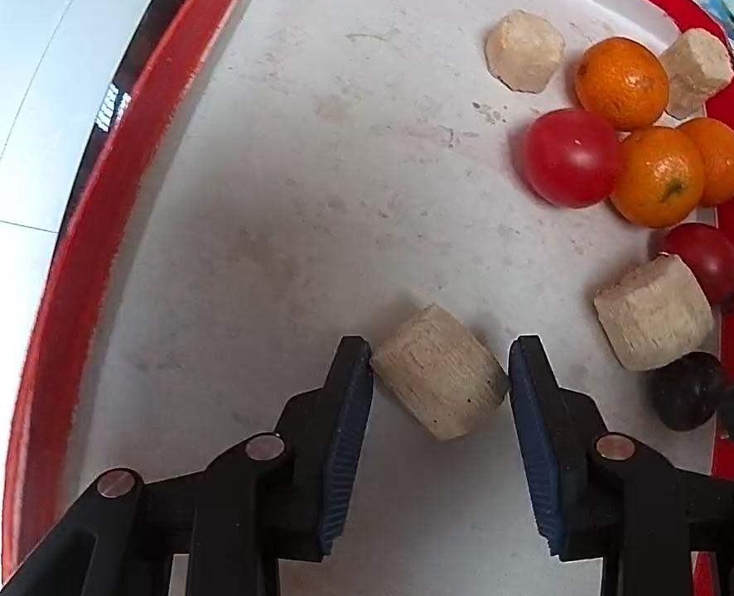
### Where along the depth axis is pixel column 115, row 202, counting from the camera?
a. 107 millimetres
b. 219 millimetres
a.

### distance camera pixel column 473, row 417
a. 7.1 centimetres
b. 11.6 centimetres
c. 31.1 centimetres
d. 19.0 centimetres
b.

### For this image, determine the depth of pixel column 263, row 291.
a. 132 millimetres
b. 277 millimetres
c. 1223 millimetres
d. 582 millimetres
a.

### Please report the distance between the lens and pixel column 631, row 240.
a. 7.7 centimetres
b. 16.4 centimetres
b.

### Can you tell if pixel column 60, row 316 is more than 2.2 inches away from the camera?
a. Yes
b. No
a.

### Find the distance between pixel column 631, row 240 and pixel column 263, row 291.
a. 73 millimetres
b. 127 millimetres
b.

